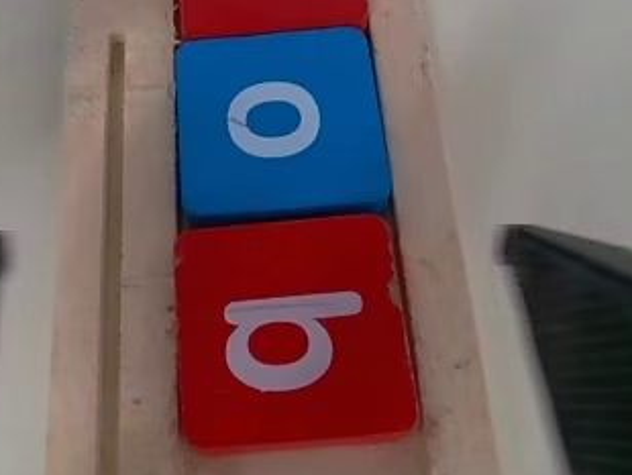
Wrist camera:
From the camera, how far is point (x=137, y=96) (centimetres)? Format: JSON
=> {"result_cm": 13.5}
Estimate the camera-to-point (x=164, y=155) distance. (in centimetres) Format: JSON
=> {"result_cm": 12.9}
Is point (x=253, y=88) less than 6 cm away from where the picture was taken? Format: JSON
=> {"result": false}
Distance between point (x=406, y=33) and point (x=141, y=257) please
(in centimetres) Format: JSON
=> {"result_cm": 6.2}
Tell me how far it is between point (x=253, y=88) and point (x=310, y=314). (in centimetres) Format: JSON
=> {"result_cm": 3.9}
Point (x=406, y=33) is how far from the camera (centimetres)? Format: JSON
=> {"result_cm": 14.4}
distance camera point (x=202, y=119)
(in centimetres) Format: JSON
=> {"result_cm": 12.4}
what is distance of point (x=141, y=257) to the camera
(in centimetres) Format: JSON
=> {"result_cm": 12.2}
